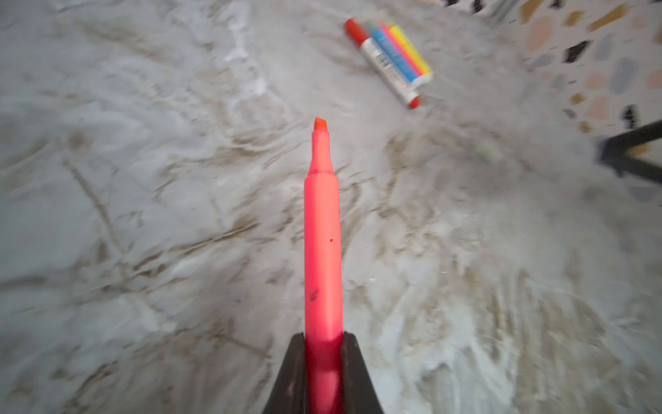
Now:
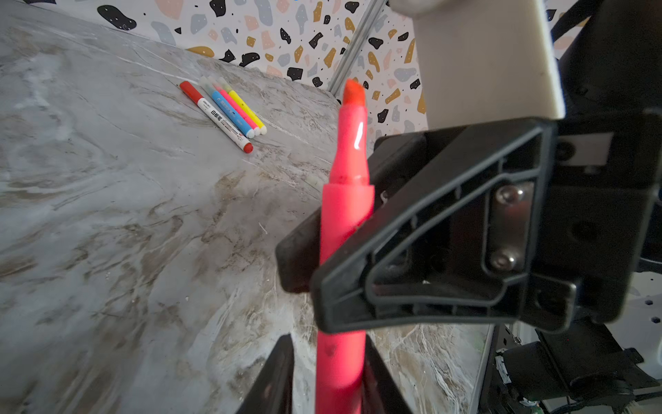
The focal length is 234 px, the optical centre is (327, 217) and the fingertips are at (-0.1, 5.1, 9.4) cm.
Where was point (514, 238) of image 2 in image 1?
out of view
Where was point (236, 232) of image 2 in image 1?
[408, 208]
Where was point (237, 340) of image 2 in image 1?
[419, 337]
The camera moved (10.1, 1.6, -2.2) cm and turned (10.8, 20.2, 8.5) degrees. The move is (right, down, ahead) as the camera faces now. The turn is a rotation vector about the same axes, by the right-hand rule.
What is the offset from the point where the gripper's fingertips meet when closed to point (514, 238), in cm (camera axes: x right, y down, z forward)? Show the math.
Match in image 1: out of view, so can't triangulate
Depth ≈ 8.1 cm
Right of the camera = (x - centre x) · depth / focal length = (514 - 327) · 8.1 / 234 = 6.5 cm
Down from the camera = (y - centre y) · depth / focal length = (238 - 217) · 8.1 / 234 = 0.7 cm
From the fingertips = (right, down, depth) - fingertips = (6.5, 0.7, 8.1) - (-0.1, 5.1, 9.4) = (6.6, -4.4, -1.3) cm
If I closed now, would that point be between the fingertips? no
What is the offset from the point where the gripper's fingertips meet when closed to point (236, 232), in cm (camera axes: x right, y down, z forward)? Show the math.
Match in image 1: (408, 208)
Lens distortion: small
Corrected for the turn = (408, 208) rotated by (-10.8, -20.2, -8.5) degrees = (324, 247)
Parallax in x = 324 - 236 = 88 px
Pixels from centre = 324 - 327 = -3 px
Depth = (focal length · move right - pixels from centre · move ahead) / parallax = (234 · 10.1 - (-3) · (-2.2)) / 88 = (2363.4 - 6.6) / 88 = 2356.8 / 88 = 26.8 cm
Right of the camera = (x - centre x) · depth / focal length = (236 - 327) · 26.8 / 234 = -10.4 cm
Down from the camera = (y - centre y) · depth / focal length = (232 - 217) · 26.8 / 234 = 1.7 cm
From the fingertips = (right, down, depth) - fingertips = (-10.4, 1.7, 26.8) - (-0.1, 5.1, 9.4) = (-10.3, -3.4, 17.4) cm
If I closed now, would that point be between the fingertips? no
